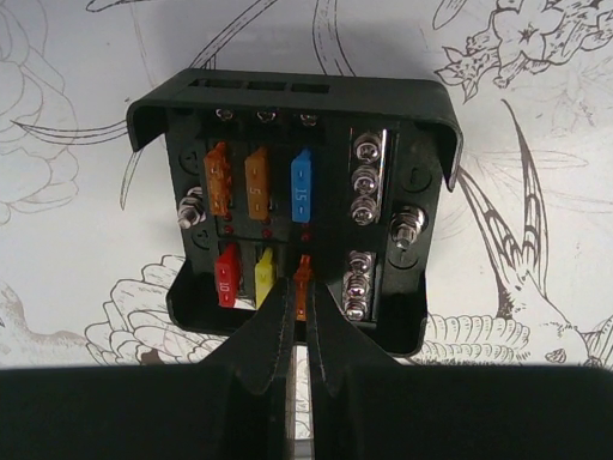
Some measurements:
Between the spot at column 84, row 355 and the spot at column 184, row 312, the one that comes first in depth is the spot at column 184, row 312.
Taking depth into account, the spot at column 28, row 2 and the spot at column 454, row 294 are 17.8 centimeters apart.
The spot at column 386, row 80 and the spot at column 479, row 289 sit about 8.9 centimeters from each other.
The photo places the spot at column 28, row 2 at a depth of 14.6 centimeters.
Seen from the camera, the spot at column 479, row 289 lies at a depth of 17.9 centimeters.
